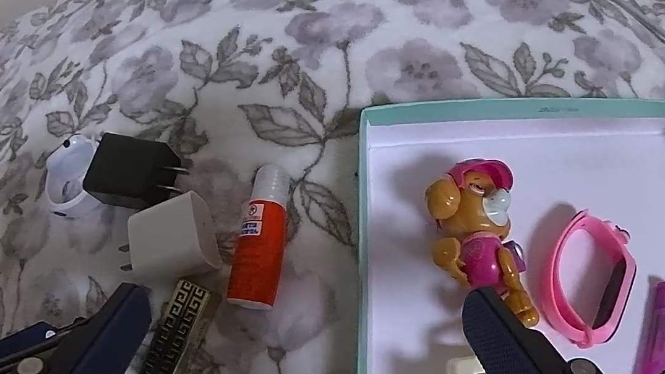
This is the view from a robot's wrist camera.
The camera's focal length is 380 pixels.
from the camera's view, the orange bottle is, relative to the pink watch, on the left.
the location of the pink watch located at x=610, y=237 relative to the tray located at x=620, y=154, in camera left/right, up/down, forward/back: 3.9 cm to the left, 4.4 cm down and 2.8 cm back
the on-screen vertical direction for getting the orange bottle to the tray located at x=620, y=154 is up
